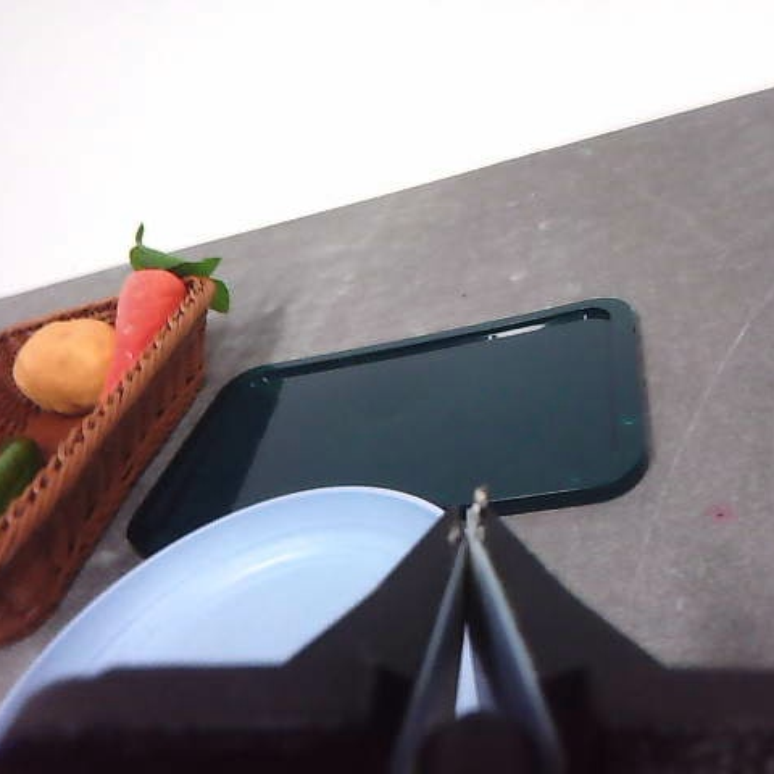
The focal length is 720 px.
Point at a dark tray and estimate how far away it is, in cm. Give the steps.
Pixel: (524, 407)
Edge pixels: (169, 465), (644, 392)
Size in pixels = sqrt((644 - 169)**2 + (465 - 392)**2) = 481 px
Physical size ~ 26.2 cm
Distance from the camera = focal length * physical size / size in pixels = 720 * 26.2 / 481 = 39.2 cm
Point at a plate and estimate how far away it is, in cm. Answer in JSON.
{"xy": [258, 581], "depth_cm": 31.9}
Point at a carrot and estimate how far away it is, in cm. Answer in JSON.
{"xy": [152, 294], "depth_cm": 46.0}
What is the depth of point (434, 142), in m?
0.71
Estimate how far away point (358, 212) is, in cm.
71.7
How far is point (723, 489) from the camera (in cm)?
28.6
